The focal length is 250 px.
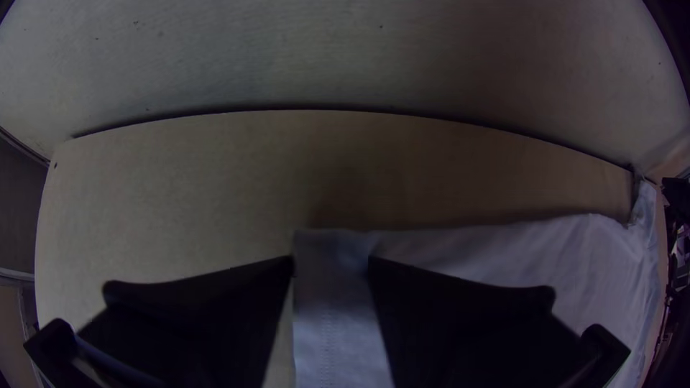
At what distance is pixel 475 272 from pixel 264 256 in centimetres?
11.8

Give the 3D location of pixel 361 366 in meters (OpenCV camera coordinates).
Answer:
(0.015, 0.083, 0.100)

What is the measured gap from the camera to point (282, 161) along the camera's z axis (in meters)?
0.145

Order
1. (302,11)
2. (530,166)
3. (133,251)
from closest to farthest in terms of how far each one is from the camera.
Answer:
(302,11) < (133,251) < (530,166)

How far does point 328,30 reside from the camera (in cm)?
11.3

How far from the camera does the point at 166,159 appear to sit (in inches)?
5.69

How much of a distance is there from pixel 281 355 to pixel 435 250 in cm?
9.7

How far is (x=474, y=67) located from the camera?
12.6 cm

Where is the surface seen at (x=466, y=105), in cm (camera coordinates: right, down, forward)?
(10.6, -7.1, 16.3)

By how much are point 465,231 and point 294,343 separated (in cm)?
10.8

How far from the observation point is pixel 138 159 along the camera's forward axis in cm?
14.5

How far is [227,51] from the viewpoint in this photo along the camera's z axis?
12.3cm

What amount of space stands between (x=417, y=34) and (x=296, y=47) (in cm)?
7.0

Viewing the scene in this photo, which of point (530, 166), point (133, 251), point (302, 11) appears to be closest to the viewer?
point (302, 11)

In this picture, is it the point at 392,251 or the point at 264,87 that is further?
the point at 264,87

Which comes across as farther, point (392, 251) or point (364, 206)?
point (364, 206)

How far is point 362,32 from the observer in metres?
0.113

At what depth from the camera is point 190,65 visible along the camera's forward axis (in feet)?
0.426

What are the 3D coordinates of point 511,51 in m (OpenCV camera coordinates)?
(0.114, -0.091, 0.103)

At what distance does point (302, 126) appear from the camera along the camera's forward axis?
152 mm

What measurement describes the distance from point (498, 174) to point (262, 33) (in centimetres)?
17.7

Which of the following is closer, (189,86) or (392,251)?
(392,251)

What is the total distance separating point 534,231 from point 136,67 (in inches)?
11.81
